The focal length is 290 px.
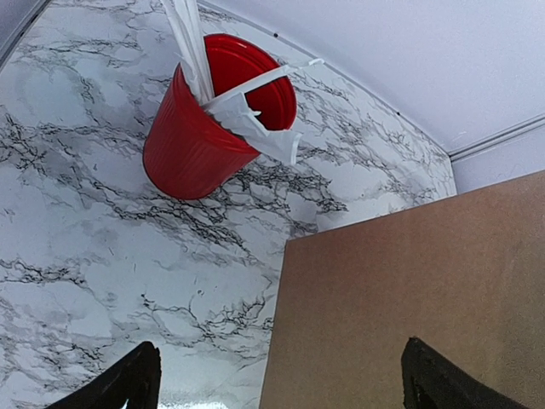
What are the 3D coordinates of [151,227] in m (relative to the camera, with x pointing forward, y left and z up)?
(0.289, 0.136, -0.019)

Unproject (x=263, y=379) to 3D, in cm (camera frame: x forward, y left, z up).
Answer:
(31.1, 1.7, -20.7)

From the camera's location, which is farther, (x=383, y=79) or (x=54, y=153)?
(x=383, y=79)

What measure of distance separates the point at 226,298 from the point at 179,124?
0.20 m

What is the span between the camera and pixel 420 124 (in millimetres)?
778

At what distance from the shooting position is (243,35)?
0.44 meters

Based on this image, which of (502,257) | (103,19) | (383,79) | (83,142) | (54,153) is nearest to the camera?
(502,257)

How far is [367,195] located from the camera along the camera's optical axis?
1.683 ft

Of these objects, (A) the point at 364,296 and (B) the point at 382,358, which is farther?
(A) the point at 364,296

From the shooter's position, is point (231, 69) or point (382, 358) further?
point (231, 69)

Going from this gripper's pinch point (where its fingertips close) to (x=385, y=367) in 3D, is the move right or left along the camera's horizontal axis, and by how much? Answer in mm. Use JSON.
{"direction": "right", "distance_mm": 88}

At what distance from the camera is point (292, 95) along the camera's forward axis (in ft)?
0.79

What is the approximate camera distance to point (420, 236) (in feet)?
0.73

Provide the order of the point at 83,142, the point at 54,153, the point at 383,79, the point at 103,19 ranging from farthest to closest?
the point at 383,79, the point at 103,19, the point at 83,142, the point at 54,153

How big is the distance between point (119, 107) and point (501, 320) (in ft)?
1.39

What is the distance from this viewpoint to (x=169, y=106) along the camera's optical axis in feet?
0.68

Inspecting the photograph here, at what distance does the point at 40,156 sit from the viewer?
9.13 inches

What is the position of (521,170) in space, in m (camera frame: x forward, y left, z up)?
(0.686, -0.779, 0.125)

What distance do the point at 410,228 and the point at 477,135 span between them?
0.82 m

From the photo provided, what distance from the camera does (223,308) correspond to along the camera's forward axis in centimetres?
31.1

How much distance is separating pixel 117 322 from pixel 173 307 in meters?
0.06

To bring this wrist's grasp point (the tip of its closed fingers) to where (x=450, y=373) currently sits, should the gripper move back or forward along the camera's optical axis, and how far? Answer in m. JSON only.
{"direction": "back", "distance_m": 0.030}

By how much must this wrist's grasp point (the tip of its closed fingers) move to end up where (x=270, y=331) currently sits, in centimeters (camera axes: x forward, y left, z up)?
(24.2, 1.0, -9.6)

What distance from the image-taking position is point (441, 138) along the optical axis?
32.29 inches

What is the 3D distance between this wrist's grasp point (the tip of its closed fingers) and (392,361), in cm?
15.8

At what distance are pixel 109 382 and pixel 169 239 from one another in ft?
0.81

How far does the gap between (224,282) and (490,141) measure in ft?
3.13
